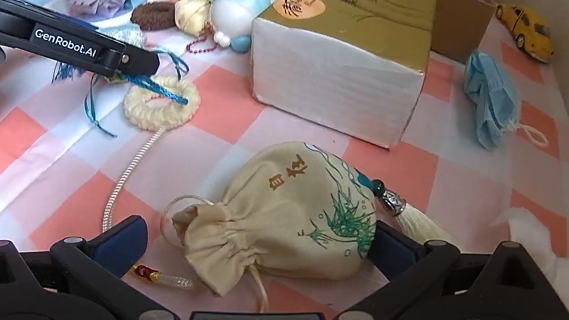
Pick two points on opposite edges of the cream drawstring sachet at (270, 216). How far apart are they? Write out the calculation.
True span ≈ 7.5 cm
Edge pixels: (175, 230), (377, 202)
Span in the image = sqrt((377 - 175)^2 + (230 - 202)^2) = 204 px
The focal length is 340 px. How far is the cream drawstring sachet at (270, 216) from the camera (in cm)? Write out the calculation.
Depth = focal length * true span / span in the image = 340 * 7.5 / 204 = 12.5 cm
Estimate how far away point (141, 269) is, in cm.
13.8
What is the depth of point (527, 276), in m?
0.06
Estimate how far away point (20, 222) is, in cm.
14.8
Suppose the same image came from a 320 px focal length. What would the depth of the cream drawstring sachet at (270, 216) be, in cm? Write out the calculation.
Depth = focal length * true span / span in the image = 320 * 7.5 / 204 = 11.8 cm
